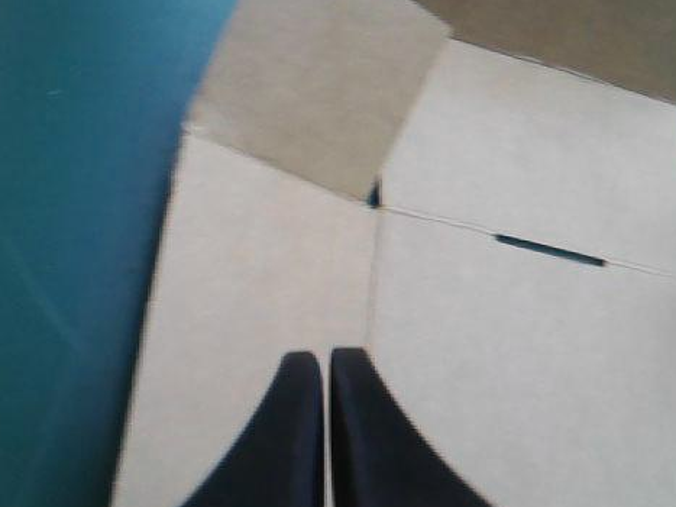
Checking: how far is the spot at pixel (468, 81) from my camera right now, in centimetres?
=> 36.1 cm.
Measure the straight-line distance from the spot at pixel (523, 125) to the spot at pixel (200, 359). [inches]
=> Approximately 8.0 in.
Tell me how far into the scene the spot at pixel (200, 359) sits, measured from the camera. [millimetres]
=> 267 mm from the camera.
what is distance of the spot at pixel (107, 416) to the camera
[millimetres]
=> I'd say 265 mm.
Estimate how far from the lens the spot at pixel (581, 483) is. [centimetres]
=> Estimated at 32.4 cm.
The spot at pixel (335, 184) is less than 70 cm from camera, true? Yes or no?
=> Yes
